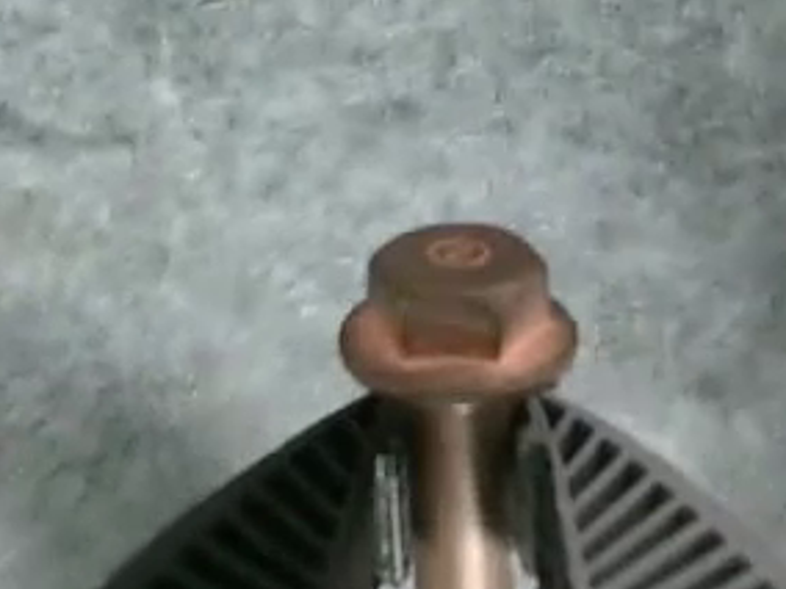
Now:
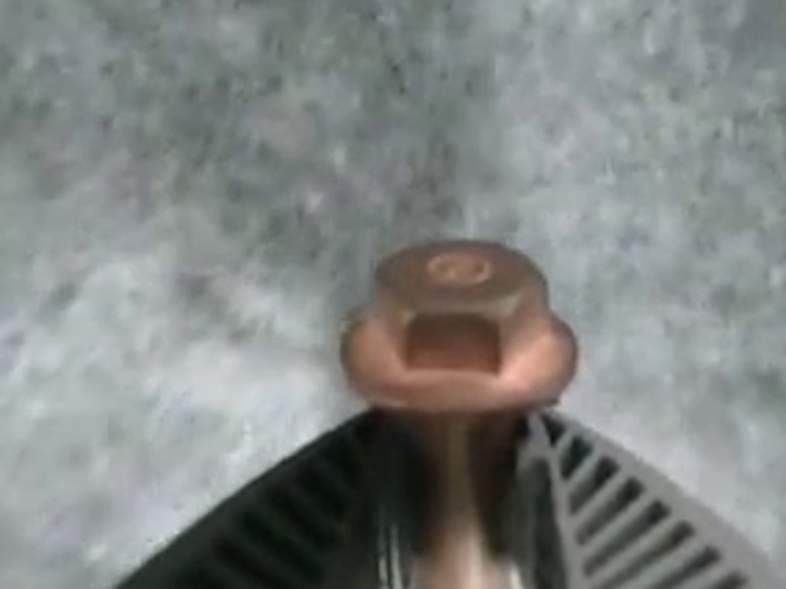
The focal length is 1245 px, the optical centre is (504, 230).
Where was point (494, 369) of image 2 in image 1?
moved
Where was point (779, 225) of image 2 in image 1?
out of view
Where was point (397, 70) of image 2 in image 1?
out of view
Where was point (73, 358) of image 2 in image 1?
out of view
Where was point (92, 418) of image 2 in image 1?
out of view
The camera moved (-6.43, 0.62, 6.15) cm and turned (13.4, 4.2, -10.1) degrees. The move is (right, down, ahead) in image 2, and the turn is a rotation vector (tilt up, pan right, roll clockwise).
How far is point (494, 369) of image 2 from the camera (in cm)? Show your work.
Same point in image 1: it moved, so can't triangulate
Estimated depth ≈ 11.5 cm
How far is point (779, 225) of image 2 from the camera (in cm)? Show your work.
Same point in image 1: out of view, so can't triangulate
Estimated depth ≈ 14.5 cm
